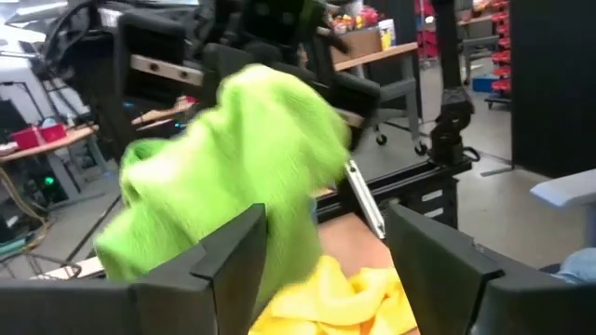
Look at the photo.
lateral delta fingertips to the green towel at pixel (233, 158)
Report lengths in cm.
3.8 centimeters left

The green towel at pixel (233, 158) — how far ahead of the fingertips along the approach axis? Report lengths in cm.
2.3 centimeters

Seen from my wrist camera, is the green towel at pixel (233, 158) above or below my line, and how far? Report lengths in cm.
1.7 centimeters up

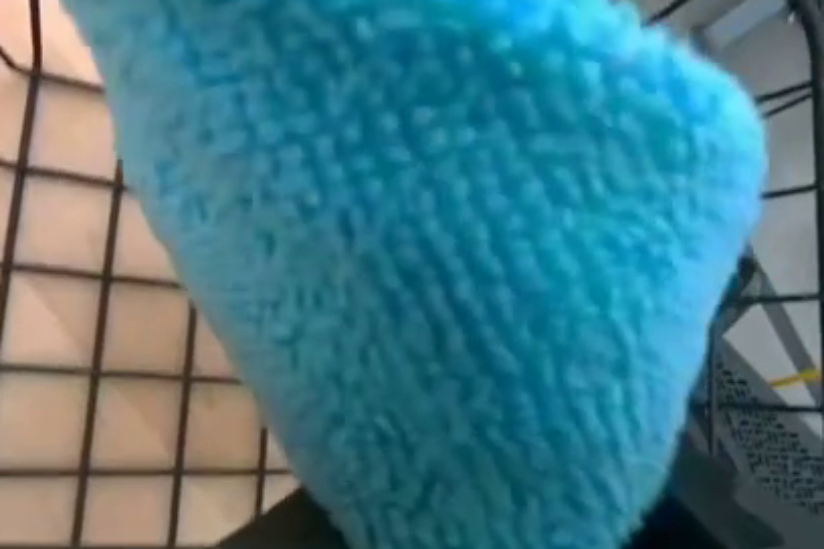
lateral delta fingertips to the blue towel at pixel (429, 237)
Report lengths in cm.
1.2 centimeters left

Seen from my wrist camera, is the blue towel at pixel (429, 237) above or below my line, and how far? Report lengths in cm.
4.1 centimeters up

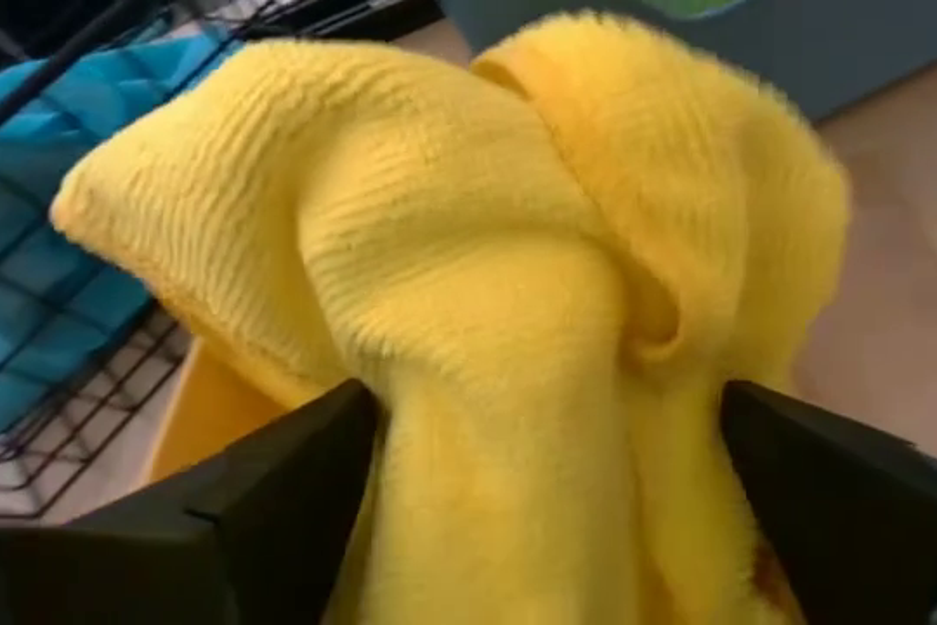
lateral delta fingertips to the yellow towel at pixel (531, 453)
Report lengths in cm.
0.6 centimeters left

